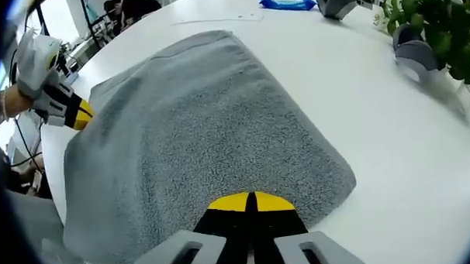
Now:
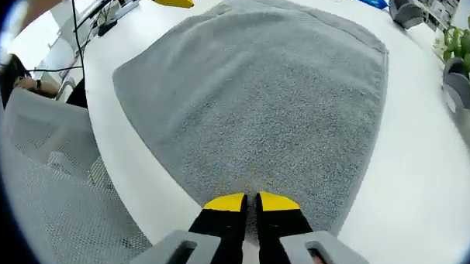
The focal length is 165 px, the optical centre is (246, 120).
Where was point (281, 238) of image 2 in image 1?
on the gripper
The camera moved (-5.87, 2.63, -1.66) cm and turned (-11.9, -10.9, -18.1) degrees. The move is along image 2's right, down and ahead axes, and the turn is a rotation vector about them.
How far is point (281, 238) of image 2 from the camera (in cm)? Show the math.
Match in image 1: it moves with the camera, so can't triangulate
Depth by eye ~ 5.6 cm
